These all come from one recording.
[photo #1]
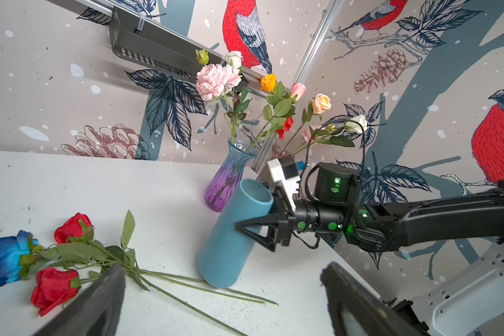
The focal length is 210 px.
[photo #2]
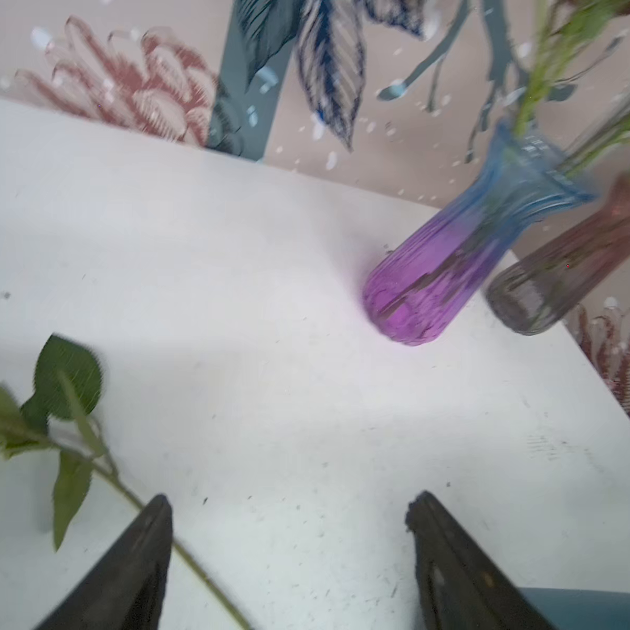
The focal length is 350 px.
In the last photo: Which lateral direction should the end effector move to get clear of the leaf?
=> right
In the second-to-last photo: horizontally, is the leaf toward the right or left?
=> left
